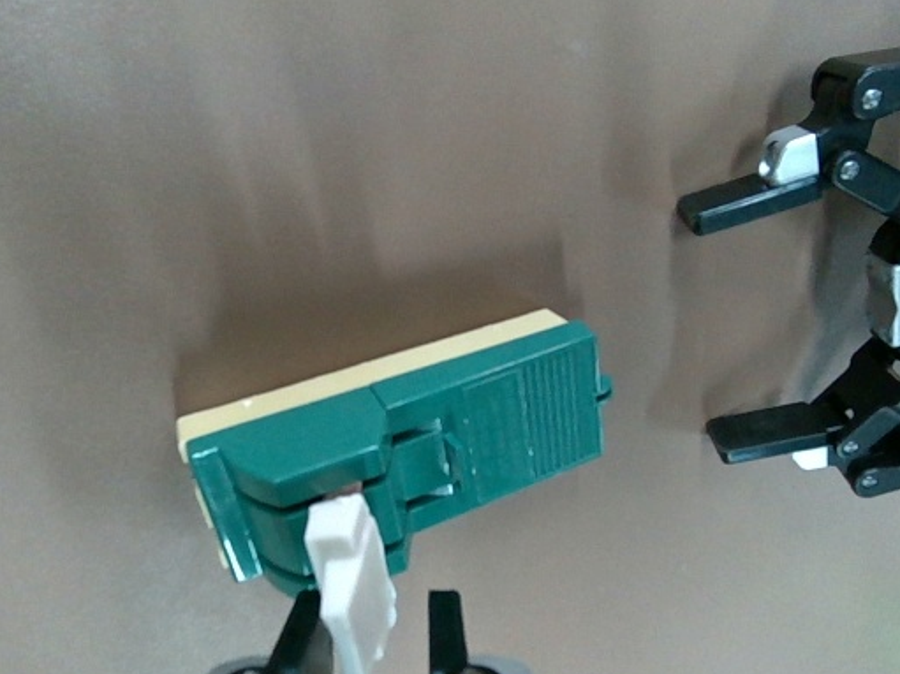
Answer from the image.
**Sanity check: how long is the white block at <344, 541> really in millimeters?**
Best guess, 39 mm.

**What's the range from the camera to the white block at <344, 541> in millimeters?**
It's about 152 mm away.

